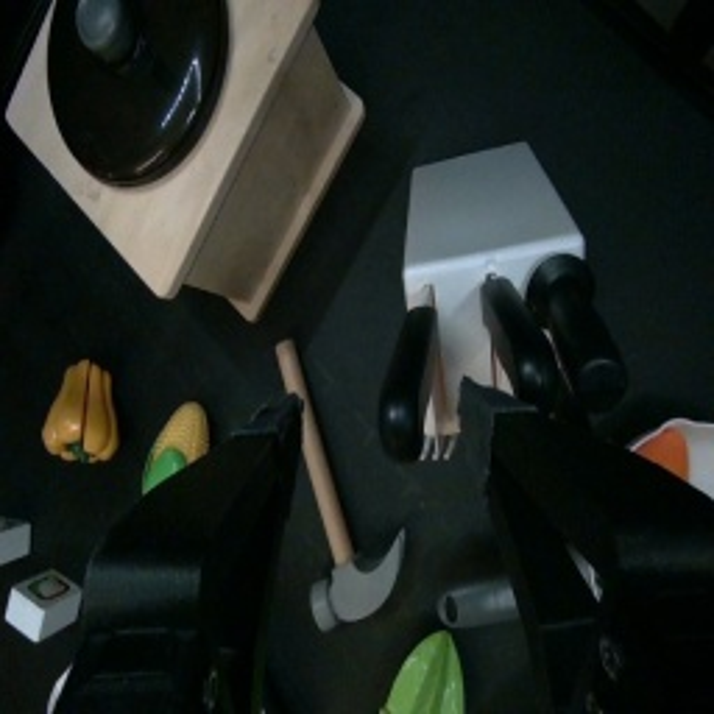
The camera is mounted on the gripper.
Give the depth of the orange-brown stick handle at (313, 475) relative to the camera.

Estimated at 0.317 m.

What's the distance to the spot at pixel (598, 333) from the camera position?

Somewhere near 0.132 m.

Report the depth value at the spot at pixel (110, 456).

0.367 m from the camera.

Would the spot at pixel (291, 302) be farther from the viewpoint than the spot at pixel (54, 126)? Write 1 for yes and 0 for no.

1

Give me the direct distance from the orange-brown stick handle at (313, 475) to the spot at pixel (598, 333).

It's about 0.224 m.

how far the spot at pixel (536, 241) from the spot at pixel (110, 456)

Close to 0.356 m.

